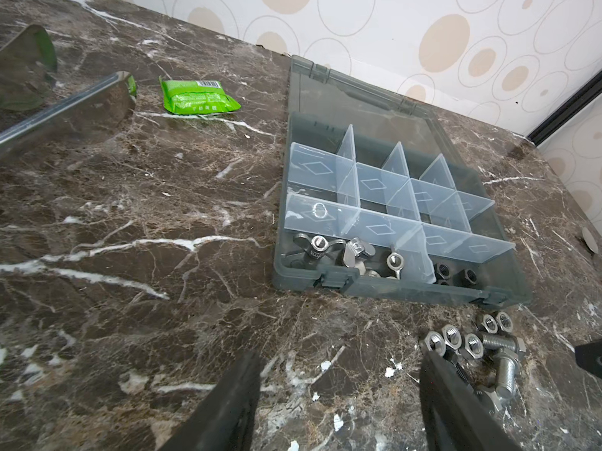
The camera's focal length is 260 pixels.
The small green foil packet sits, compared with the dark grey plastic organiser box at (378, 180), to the left in the photo.
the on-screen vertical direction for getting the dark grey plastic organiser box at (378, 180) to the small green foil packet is up
